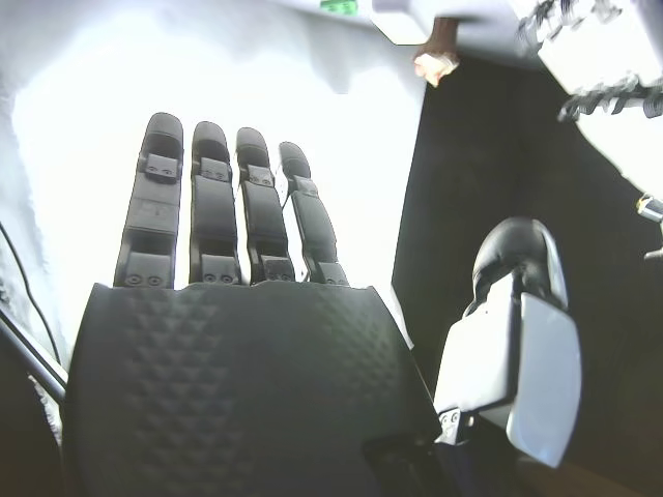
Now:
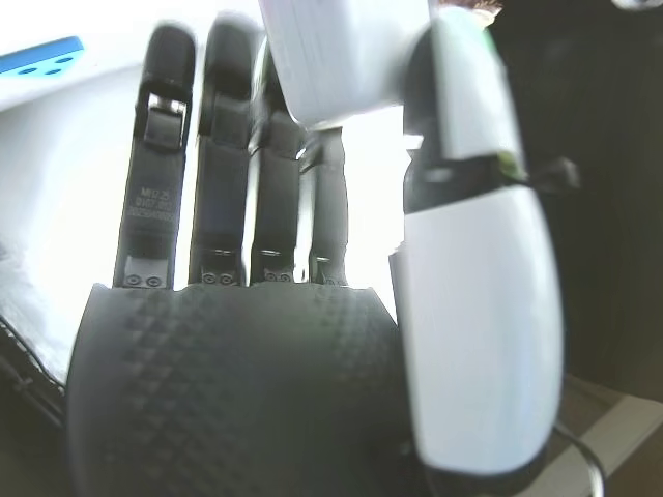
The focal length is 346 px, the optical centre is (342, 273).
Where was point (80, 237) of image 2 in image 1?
[83, 95]
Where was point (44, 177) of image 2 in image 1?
[75, 29]
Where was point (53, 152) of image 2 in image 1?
[95, 13]
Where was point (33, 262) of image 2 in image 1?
[25, 97]
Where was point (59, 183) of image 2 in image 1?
[87, 41]
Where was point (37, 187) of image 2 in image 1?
[65, 35]
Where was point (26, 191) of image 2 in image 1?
[52, 32]
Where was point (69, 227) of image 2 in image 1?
[78, 82]
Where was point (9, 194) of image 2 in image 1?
[35, 27]
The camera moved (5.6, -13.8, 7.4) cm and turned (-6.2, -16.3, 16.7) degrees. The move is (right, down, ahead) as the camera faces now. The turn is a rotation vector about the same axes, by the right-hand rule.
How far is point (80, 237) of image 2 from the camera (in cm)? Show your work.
In image 1: (83, 95)
Lens distortion: too large to triangulate
Depth by eye ≈ 39.0 cm
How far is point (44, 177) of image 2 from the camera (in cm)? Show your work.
In image 1: (75, 29)
Lens distortion: too large to triangulate
Depth by eye ≈ 36.3 cm
